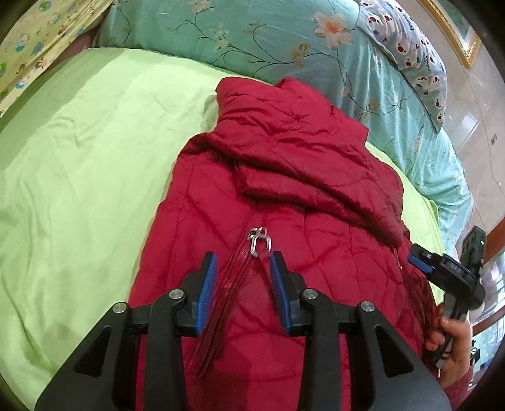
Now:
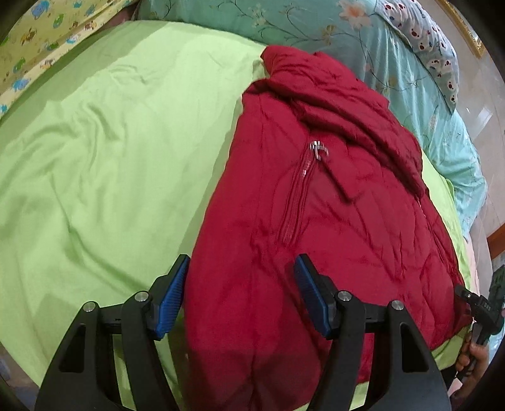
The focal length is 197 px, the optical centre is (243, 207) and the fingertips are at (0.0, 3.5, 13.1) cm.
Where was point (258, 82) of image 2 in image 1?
[197, 139]
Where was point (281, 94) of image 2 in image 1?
[224, 153]
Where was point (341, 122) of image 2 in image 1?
[296, 191]
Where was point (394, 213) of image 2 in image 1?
[355, 291]
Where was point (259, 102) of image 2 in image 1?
[190, 176]
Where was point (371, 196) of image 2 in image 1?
[323, 283]
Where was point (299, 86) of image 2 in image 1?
[244, 144]
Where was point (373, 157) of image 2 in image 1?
[339, 220]
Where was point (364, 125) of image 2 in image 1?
[328, 187]
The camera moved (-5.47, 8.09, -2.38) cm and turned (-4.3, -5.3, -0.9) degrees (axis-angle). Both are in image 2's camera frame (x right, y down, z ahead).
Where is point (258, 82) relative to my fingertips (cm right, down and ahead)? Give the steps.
In image 1: (197, 139)
Lens distortion: too large to triangulate
Depth ≈ 24.3 cm
Right of the camera ≈ 2.2 cm
Down from the camera ≈ -18.0 cm
Offset = (right, down, depth) - fingertips = (2.2, -18.0, 24.3) - (0.0, 3.5, 13.1) = (2.2, -21.5, 11.2) cm
Between the fingers? no
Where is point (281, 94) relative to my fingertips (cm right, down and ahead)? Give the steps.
In image 1: (224, 153)
Lens distortion: too large to triangulate
Depth ≈ 23.8 cm
Right of the camera ≈ 5.3 cm
Down from the camera ≈ -15.8 cm
Offset = (right, down, depth) - fingertips = (5.3, -15.8, 23.8) - (0.0, 3.5, 13.1) = (5.3, -19.3, 10.7) cm
Between the fingers? no
